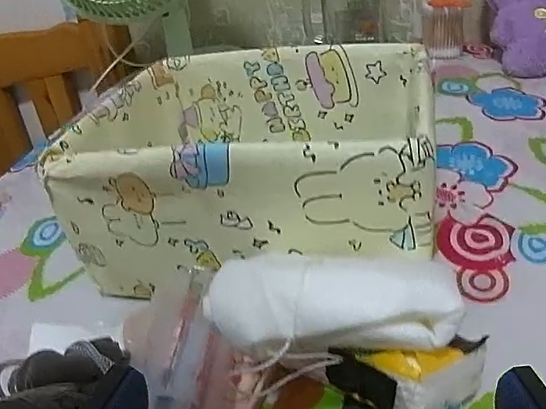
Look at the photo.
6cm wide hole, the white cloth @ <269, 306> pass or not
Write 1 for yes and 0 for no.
1
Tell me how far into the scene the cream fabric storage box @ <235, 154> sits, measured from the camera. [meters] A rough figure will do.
Roughly 0.19m.
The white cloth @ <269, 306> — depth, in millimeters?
154mm.
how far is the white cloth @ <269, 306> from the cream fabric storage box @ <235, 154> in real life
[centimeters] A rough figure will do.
Around 7cm.
